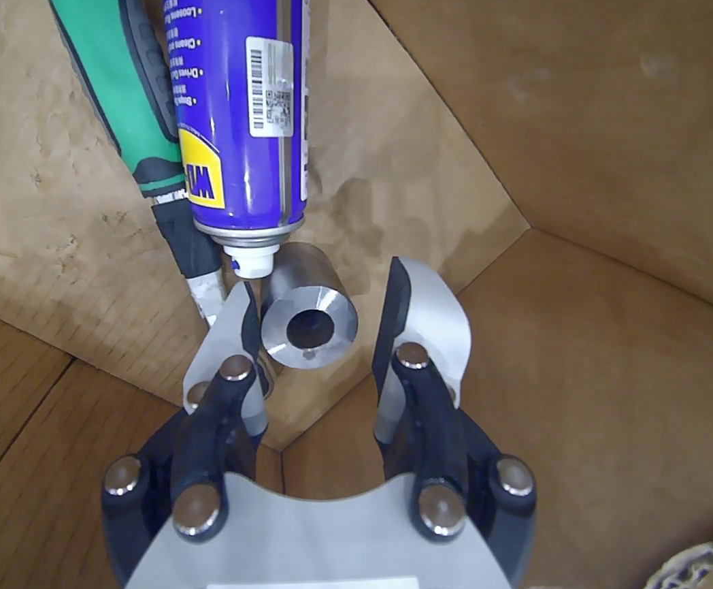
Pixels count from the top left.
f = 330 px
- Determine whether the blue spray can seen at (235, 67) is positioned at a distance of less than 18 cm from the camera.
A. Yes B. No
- A
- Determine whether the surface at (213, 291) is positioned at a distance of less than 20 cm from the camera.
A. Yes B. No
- A
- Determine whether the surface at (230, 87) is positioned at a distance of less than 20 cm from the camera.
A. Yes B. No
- A
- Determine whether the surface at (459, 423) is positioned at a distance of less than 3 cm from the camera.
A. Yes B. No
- B
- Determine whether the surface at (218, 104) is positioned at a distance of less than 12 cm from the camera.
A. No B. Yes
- B
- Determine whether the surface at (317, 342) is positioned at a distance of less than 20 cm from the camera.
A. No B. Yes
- B
